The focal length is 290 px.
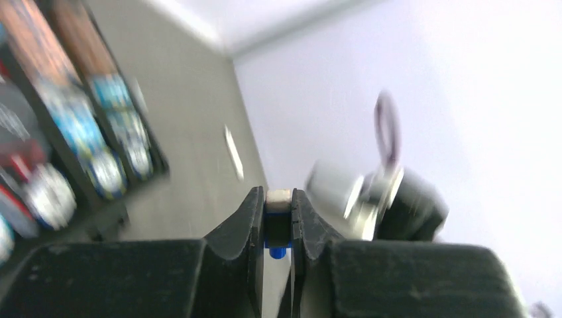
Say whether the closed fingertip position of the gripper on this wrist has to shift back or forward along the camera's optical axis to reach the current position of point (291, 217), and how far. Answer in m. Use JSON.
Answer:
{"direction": "back", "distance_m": 0.041}

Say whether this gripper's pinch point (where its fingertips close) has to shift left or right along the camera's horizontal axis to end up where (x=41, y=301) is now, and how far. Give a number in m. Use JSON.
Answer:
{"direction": "left", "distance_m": 0.023}

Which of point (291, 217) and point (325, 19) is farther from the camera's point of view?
point (325, 19)

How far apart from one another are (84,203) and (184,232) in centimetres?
19.2

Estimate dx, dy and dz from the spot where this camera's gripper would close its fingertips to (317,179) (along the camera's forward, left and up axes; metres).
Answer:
(0.070, -0.030, 0.003)

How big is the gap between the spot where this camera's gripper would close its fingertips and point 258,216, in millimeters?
47

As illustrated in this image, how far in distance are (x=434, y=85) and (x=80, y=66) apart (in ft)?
2.357

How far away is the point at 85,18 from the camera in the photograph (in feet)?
0.914

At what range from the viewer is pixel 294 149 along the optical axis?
795 mm

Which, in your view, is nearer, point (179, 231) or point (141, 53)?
point (179, 231)

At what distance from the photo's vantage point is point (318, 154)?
0.779 metres

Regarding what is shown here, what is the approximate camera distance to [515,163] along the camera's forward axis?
2.133ft

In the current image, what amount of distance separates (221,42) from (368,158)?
1.650ft

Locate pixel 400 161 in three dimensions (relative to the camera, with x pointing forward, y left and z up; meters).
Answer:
(0.721, -0.302, -0.003)

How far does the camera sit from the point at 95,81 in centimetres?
27.5

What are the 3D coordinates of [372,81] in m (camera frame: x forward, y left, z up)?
(0.739, -0.236, 0.205)

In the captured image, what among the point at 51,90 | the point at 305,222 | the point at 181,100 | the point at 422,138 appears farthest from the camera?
the point at 422,138

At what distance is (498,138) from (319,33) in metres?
0.512

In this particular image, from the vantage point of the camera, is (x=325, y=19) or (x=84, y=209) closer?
(x=84, y=209)

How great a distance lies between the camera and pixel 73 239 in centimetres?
21.6

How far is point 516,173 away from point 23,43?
2.837 feet

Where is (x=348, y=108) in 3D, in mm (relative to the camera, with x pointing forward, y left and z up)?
(757, -178, 137)

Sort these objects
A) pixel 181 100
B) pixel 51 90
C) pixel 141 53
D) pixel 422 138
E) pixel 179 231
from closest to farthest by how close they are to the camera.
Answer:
pixel 51 90 → pixel 179 231 → pixel 141 53 → pixel 181 100 → pixel 422 138

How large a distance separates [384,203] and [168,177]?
313mm

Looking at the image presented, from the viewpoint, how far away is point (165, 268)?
0.032 meters

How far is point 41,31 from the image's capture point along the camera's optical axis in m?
0.234

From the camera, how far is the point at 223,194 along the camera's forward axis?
548 millimetres
